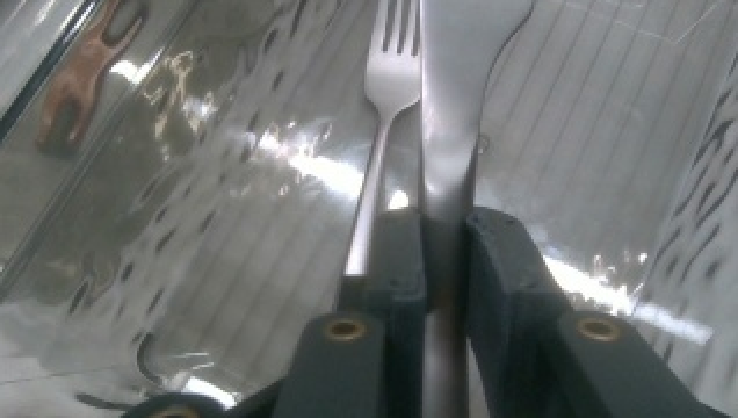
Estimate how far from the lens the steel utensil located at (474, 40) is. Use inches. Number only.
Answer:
3.3
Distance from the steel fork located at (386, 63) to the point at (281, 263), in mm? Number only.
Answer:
84
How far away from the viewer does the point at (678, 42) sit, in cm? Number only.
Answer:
19.7
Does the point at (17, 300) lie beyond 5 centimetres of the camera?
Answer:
Yes.
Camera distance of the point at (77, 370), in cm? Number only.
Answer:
14.2
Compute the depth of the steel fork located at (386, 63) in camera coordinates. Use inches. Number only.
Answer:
7.6
